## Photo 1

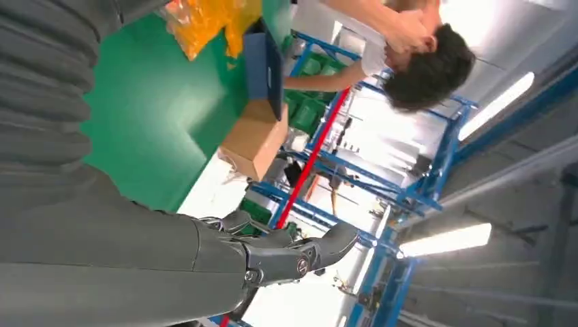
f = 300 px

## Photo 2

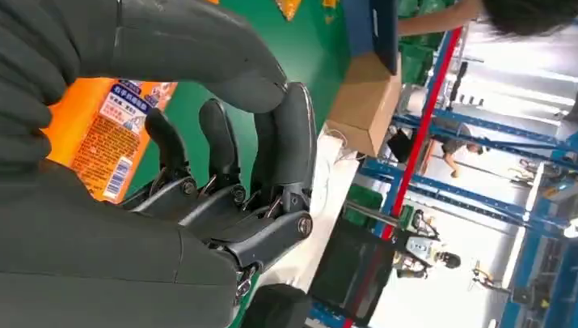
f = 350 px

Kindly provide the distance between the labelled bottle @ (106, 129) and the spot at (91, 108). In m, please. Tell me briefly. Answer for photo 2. I get 0.020 m.
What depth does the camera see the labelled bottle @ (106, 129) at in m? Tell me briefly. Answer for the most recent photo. The depth is 0.253 m.
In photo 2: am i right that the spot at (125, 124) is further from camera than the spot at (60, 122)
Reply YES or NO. YES
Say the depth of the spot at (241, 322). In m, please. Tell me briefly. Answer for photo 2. 0.791 m.
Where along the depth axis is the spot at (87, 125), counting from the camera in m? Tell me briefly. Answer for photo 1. Roughly 0.410 m.
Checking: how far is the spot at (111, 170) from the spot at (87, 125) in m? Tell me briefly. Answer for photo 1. Just about 0.108 m.
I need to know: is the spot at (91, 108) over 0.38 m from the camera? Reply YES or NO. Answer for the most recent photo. NO
